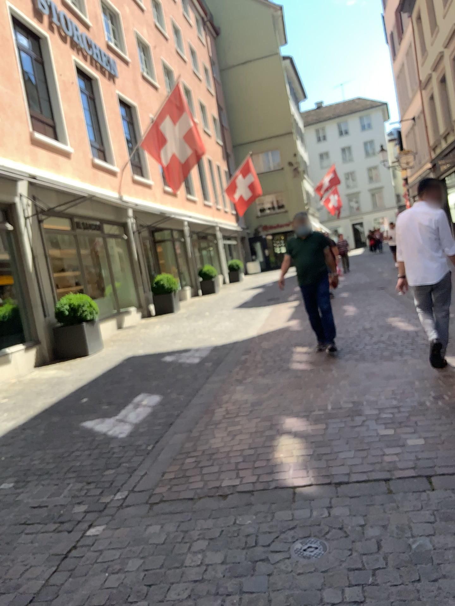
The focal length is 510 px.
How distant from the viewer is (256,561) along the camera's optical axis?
2.19 m

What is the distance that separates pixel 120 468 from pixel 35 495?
0.56 meters

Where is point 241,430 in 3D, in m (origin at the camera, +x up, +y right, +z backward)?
(-0.98, 0.10, -3.87)

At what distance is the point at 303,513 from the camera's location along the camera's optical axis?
251cm

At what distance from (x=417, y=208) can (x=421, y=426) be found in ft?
6.71

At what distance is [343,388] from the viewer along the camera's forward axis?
4418mm

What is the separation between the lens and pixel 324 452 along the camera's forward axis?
3189 mm

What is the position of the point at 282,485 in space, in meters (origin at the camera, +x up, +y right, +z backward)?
(-1.03, 0.30, -2.87)

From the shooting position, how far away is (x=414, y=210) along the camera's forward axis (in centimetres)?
454

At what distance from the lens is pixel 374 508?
96.2 inches

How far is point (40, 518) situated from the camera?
9.83 feet

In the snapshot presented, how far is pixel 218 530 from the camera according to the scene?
2.50 metres

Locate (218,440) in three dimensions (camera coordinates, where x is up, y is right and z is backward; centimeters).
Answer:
(-102, -8, -376)

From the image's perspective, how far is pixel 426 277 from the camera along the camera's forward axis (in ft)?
14.6

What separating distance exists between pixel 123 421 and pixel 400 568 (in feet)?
10.2

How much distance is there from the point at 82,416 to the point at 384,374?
9.41ft

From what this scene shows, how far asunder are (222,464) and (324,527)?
3.52 feet
